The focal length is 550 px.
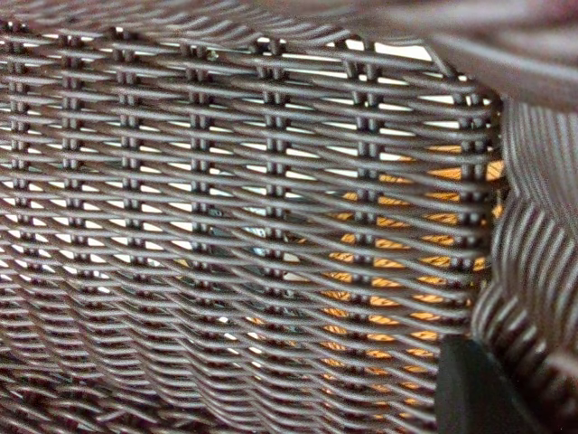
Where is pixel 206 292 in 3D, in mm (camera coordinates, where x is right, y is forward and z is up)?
(-27, 190, -24)

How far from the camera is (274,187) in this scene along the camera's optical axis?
0.17 metres

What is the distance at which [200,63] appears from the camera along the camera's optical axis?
0.17 meters

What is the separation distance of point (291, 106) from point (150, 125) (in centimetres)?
4.7

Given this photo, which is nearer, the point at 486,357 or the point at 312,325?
the point at 486,357

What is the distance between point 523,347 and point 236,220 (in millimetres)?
94

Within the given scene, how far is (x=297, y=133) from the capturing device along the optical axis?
0.16 meters

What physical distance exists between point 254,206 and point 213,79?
4.1cm

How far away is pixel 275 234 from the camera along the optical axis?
0.18 metres

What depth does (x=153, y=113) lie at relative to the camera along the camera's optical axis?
174mm

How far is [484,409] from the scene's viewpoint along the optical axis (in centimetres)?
9.3

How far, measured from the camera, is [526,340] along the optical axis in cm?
11.3

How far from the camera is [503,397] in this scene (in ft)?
0.31

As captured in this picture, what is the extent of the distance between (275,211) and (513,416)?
9.8 cm

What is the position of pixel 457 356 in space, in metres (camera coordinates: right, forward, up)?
(0.035, 0.112, -0.027)
